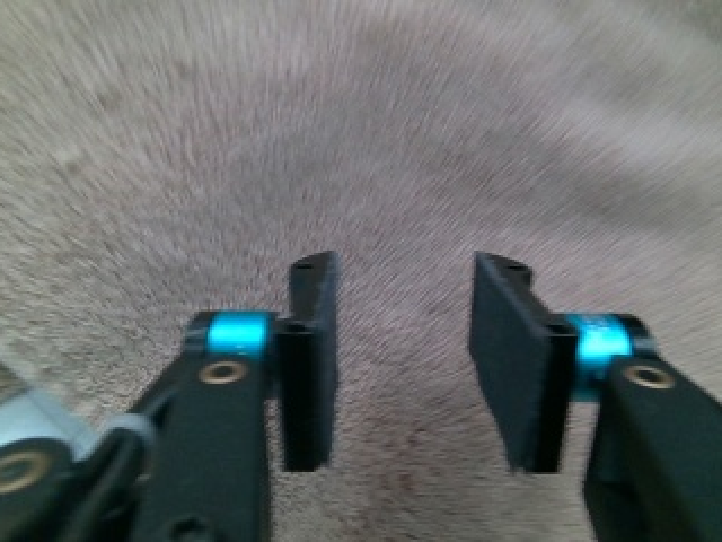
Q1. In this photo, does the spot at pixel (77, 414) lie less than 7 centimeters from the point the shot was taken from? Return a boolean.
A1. False

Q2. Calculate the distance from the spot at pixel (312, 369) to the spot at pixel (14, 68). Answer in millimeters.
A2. 173 millimeters

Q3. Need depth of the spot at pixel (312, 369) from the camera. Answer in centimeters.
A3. 7.5 centimeters

